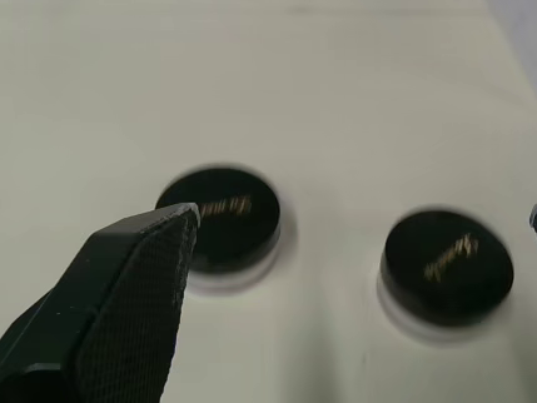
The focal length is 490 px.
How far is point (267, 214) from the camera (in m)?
0.205
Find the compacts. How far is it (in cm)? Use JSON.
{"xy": [222, 223], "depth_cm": 19.9}
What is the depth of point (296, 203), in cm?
23.9
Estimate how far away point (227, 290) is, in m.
0.204
